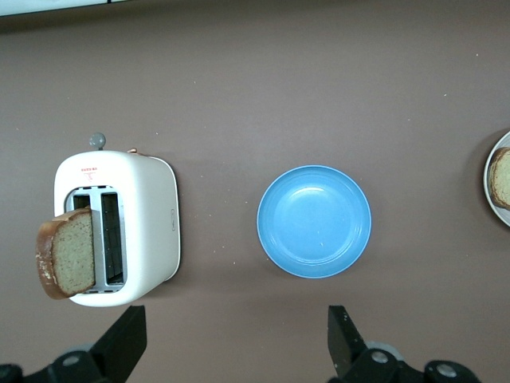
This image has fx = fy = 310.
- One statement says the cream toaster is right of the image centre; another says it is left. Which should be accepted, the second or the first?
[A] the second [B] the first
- A
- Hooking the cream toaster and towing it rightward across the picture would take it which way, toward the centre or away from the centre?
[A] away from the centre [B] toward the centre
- B
